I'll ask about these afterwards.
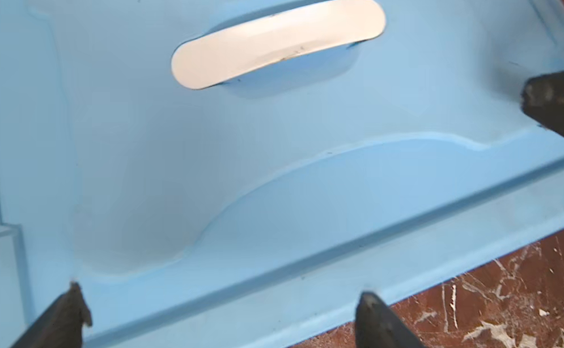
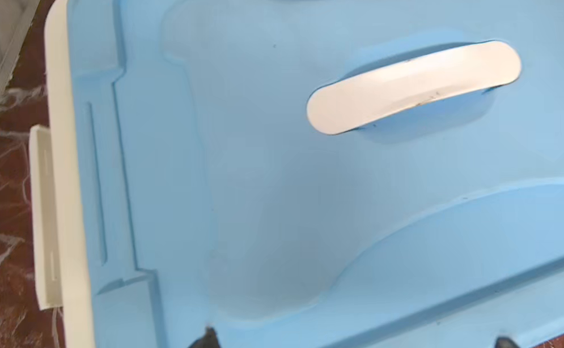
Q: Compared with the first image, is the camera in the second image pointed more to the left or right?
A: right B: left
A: B
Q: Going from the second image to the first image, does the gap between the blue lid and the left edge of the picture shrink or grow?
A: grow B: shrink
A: B
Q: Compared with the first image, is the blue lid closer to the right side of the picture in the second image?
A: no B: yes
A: B
